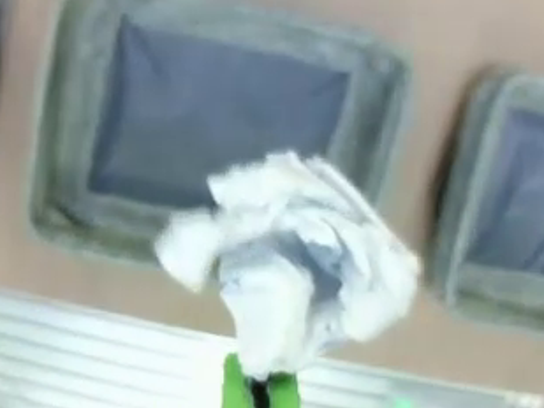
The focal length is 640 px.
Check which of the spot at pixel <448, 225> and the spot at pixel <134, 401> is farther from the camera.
The spot at pixel <134, 401>.
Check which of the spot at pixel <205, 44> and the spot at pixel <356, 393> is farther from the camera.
The spot at pixel <356, 393>.
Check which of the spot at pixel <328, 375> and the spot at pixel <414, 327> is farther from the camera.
The spot at pixel <328, 375>.
